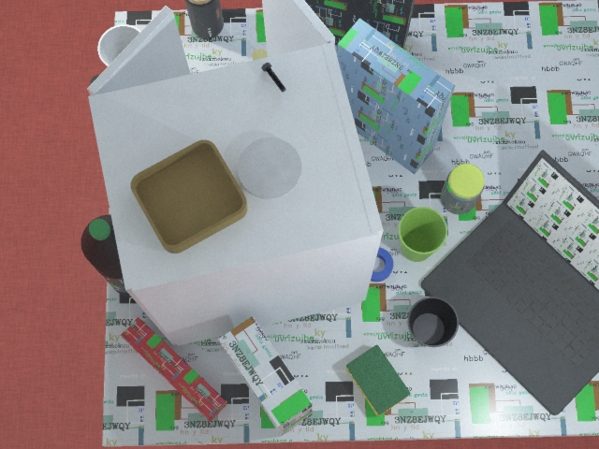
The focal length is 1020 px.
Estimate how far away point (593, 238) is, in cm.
172.2
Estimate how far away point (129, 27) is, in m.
1.87
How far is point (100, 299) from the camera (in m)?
2.60
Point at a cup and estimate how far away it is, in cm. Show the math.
Pixel: (432, 322)
Opposite edges: (407, 321), (458, 321)
Size in the image = 458 - 407 = 51 px
Physical size: about 8.7 cm
Depth = focal length * physical size / size in the image = 1020 * 8.7 / 51 = 174.0 cm
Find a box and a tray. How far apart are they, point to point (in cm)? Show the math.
Box: pixel (174, 369), depth: about 176.2 cm
Tray: pixel (189, 196), depth: about 137.9 cm
Offset in the image plane: about 29.5 cm
Depth offset = 176.2 - 137.9 = 38.3 cm
Distance = sqrt(offset in the image plane^2 + depth offset^2) = sqrt(29.5^2 + 38.3^2) = 48.3 cm
